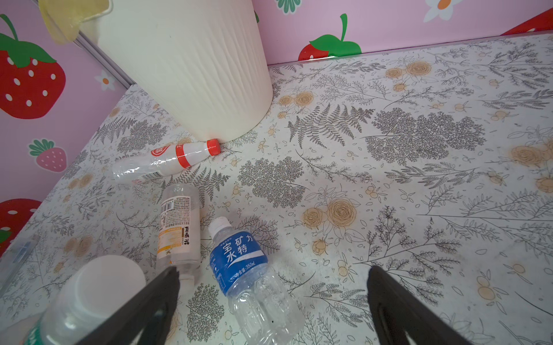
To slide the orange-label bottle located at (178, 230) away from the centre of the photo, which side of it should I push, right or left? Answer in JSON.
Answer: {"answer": "right"}
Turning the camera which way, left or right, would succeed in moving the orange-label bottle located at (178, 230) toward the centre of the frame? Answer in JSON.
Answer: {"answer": "left"}
